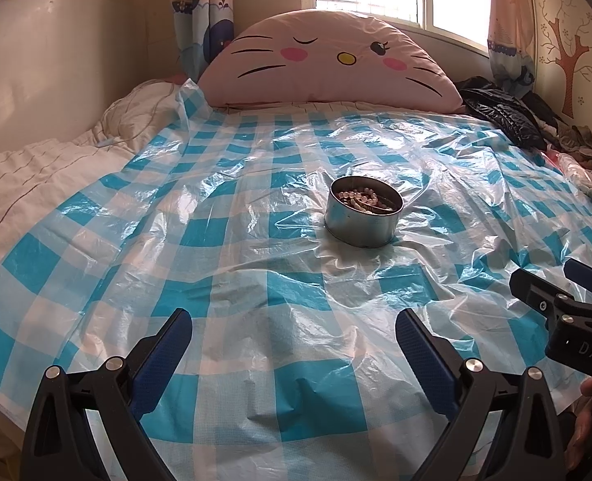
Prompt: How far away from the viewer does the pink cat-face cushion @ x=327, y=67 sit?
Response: approx. 78 centimeters

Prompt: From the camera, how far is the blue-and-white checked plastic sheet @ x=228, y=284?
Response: approx. 24 centimeters

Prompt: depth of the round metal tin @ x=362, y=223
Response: approx. 28 centimeters

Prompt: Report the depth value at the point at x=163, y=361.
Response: approx. 8 centimeters

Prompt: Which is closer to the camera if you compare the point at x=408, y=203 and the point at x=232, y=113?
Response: the point at x=408, y=203

